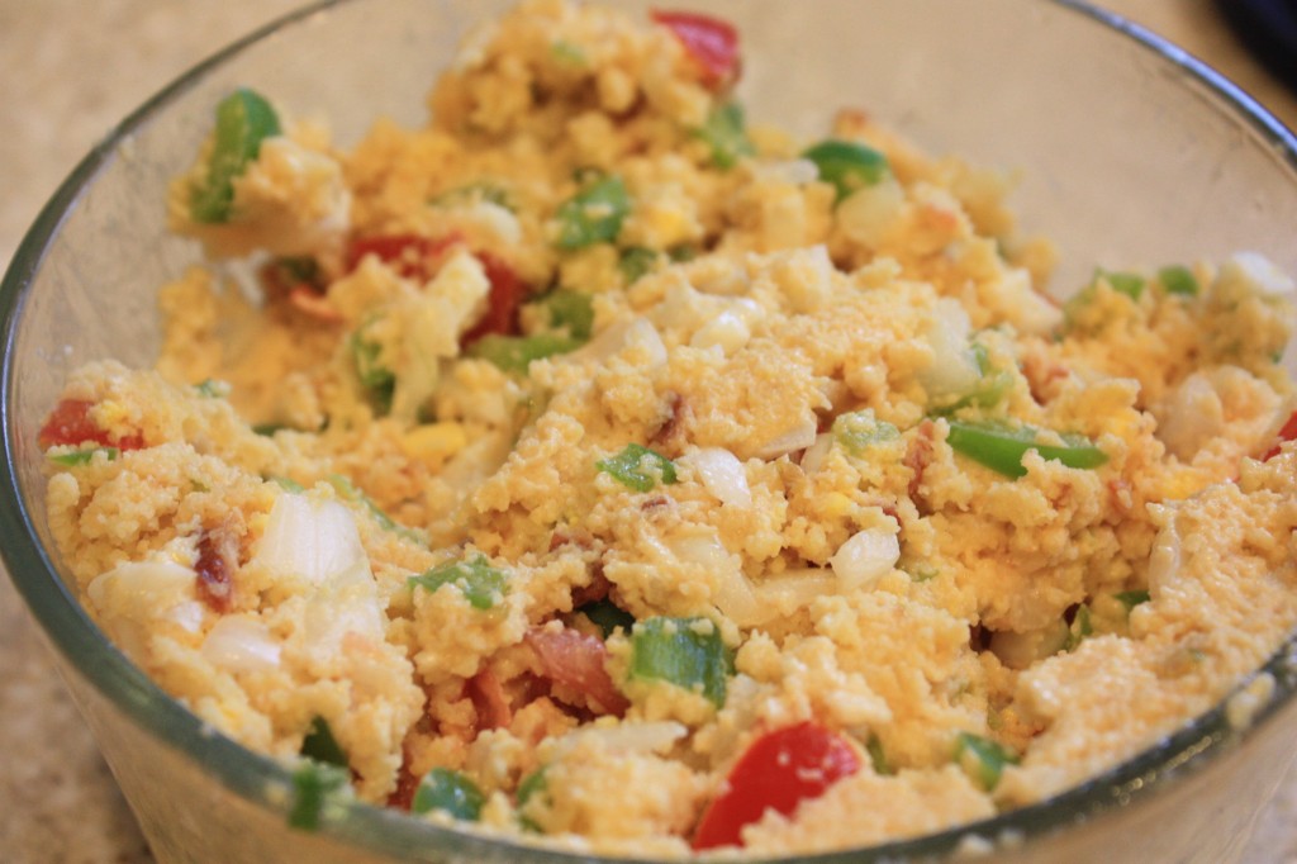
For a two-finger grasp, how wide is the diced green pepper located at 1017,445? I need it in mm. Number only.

6

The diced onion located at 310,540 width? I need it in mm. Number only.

12

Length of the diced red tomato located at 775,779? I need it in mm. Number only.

18

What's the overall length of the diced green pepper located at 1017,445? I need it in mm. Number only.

19

